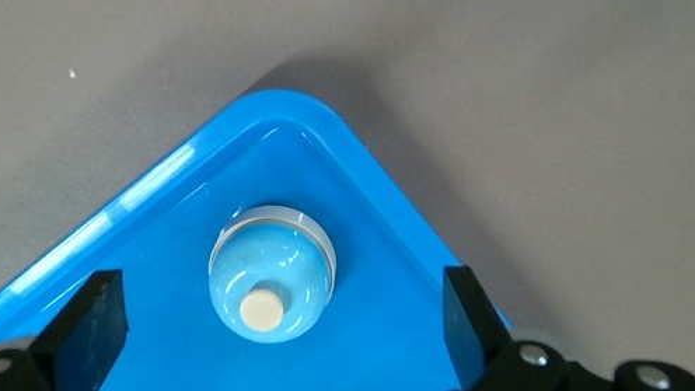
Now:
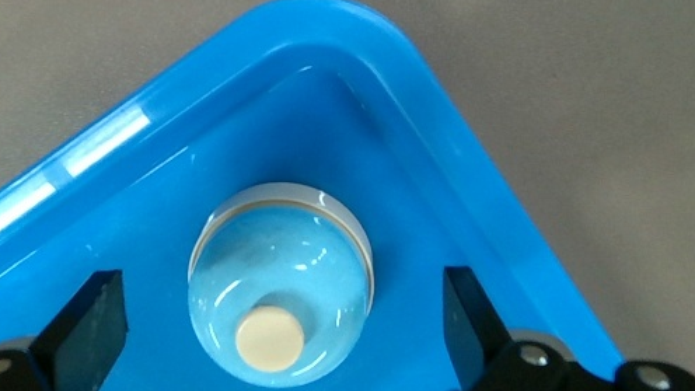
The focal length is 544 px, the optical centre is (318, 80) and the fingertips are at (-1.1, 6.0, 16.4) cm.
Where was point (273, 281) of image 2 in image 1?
[262, 273]
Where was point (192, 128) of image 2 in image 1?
[205, 172]
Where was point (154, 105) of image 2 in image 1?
[179, 161]
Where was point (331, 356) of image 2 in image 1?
[306, 319]
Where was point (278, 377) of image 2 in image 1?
[270, 335]
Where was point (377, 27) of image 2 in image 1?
[318, 108]
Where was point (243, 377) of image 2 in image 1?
[247, 337]
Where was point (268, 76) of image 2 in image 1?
[252, 137]
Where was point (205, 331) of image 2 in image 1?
[221, 308]
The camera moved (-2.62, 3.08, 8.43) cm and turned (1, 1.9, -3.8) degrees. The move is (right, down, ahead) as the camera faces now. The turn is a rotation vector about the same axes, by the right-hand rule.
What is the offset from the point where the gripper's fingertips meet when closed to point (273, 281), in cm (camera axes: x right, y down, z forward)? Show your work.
In image 1: (262, 273)
Lens distortion: small
Corrected for the turn = (262, 273) rotated by (-1, -1.9, 3.8) degrees = (230, 280)
Parallax in x = 230 - 273 = -43 px
Pixels from centre = 230 - 318 = -88 px
Depth = (focal length * move right - pixels from centre * move ahead) / parallax = (544 * (-2.62) - (-88) * 8.43) / (-43) = (-1425.28 - (-741.84)) / (-43) = -683.44 / (-43) = 15.9 cm
Right of the camera = (x - centre x) * depth / focal length = (273 - 318) * 15.9 / 544 = -1.3 cm
Down from the camera = (y - centre y) * depth / focal length = (281 - 80) * 15.9 / 544 = 5.9 cm
Offset = (right, down, depth) - fingertips = (-1.3, 5.9, 15.9) - (-1.1, 6.0, 16.4) = (-0.2, -0.1, -0.5) cm
Between the fingers? yes
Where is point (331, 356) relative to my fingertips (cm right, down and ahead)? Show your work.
In image 1: (306, 319)
Lens distortion: small
Corrected for the turn = (306, 319) rotated by (-1, -1.9, 3.8) degrees = (271, 329)
Parallax in x = 271 - 331 = -60 px
Pixels from centre = 271 - 318 = -47 px
Depth = (focal length * move right - pixels from centre * move ahead) / parallax = (544 * (-2.62) - (-47) * 8.43) / (-60) = (-1425.28 - (-396.21)) / (-60) = -1029.07 / (-60) = 17.2 cm
Right of the camera = (x - centre x) * depth / focal length = (331 - 318) * 17.2 / 544 = 0.4 cm
Down from the camera = (y - centre y) * depth / focal length = (356 - 80) * 17.2 / 544 = 8.7 cm
Offset = (right, down, depth) - fingertips = (0.4, 8.7, 17.2) - (-1.1, 6.0, 16.4) = (1.5, 2.7, 0.8) cm
Between the fingers? no
